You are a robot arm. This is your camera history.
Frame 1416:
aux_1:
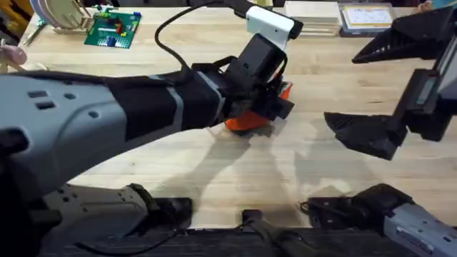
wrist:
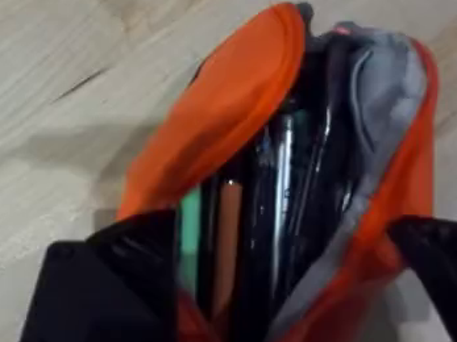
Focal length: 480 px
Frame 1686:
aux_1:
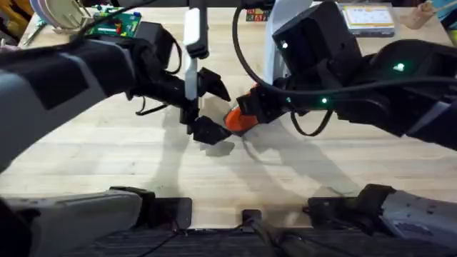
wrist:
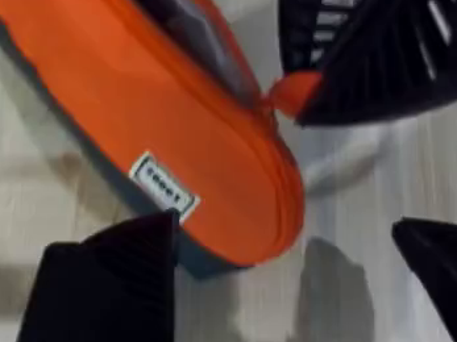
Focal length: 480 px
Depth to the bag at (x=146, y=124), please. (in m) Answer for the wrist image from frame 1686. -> 0.22
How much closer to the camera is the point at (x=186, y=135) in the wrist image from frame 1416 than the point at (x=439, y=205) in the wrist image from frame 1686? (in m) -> 0.13
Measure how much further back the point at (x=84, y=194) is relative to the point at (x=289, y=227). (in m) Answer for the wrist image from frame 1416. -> 0.04
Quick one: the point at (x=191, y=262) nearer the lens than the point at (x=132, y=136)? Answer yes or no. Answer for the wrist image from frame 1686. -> No
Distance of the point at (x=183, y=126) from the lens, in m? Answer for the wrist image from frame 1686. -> 0.21
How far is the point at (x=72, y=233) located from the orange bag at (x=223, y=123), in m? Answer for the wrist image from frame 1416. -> 0.10
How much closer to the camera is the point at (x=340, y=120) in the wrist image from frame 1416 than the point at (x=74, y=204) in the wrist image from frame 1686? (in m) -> 0.05
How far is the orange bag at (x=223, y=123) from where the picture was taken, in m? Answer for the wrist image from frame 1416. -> 0.20
